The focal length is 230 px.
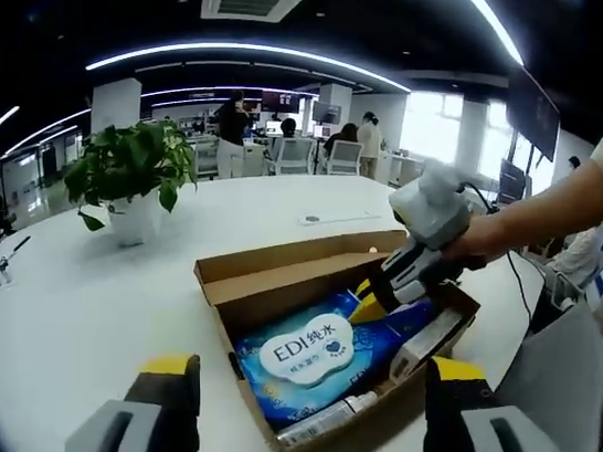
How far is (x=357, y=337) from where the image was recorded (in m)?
0.236

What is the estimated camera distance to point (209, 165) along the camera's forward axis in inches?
114.20

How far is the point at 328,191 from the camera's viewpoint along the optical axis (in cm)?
97.5

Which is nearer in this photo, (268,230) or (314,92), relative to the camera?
(268,230)

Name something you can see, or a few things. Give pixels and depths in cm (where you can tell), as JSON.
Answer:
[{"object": "open brown cardboard shoe box", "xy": [282, 271], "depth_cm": 37.2}, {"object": "white table", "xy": [72, 306]}, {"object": "white pot", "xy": [134, 222], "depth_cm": 44.5}]

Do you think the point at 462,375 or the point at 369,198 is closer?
the point at 462,375

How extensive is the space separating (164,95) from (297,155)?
5122mm

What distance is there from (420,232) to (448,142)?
16.772 ft

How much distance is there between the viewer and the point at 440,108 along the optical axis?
13.159ft

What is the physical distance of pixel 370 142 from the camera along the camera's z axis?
132.64 inches

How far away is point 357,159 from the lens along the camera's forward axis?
3.204 metres

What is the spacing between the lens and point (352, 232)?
61.6 cm

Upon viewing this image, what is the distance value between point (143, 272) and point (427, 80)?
5721 mm

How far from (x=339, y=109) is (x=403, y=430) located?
413.1 centimetres

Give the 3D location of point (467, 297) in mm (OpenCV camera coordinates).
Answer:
(223, 91, 244)

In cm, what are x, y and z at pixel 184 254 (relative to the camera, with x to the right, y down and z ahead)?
(-25.1, 5.6, 45.3)

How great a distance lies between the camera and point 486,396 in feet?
0.154

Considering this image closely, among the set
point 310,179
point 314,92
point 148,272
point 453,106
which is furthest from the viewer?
point 314,92
